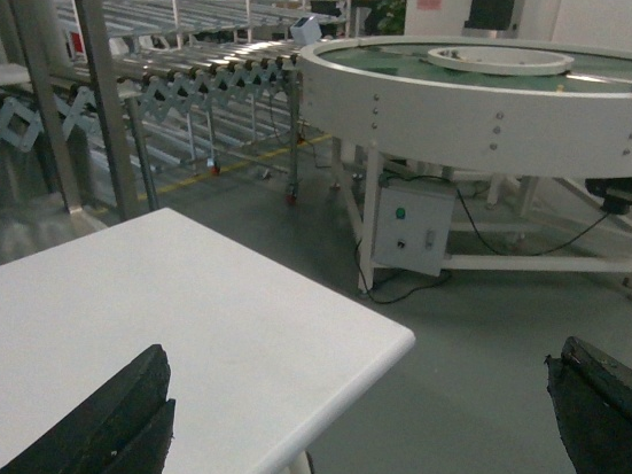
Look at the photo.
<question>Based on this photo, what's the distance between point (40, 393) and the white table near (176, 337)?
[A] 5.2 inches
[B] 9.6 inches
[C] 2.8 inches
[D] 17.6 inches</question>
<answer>A</answer>
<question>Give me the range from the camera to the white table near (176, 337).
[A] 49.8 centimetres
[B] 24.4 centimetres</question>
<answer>A</answer>
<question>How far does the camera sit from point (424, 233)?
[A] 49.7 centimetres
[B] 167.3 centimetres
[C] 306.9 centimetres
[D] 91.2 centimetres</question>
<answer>B</answer>
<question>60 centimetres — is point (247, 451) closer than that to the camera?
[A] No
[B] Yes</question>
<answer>B</answer>
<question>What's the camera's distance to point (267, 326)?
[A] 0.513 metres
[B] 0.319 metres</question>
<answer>A</answer>
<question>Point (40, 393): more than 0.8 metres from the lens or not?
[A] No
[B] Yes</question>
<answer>A</answer>
